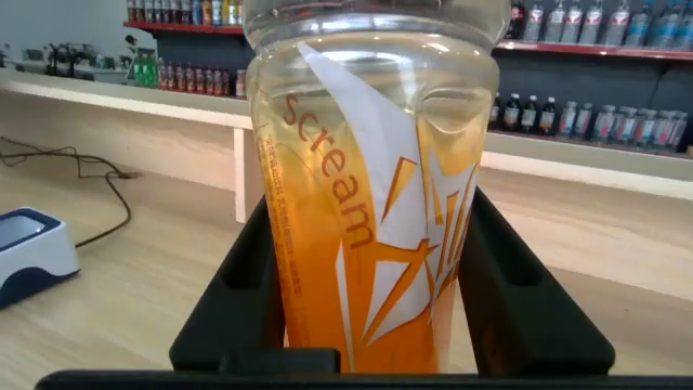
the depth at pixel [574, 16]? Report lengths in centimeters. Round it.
Roughly 138 cm from the viewpoint.

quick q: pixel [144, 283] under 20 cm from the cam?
No

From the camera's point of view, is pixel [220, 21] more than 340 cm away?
No

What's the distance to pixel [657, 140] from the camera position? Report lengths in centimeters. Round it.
The depth is 136 cm.

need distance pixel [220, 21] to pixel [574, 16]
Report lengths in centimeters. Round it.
The distance is about 171 cm.

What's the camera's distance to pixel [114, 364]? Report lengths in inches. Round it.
Roughly 11 in from the viewpoint.

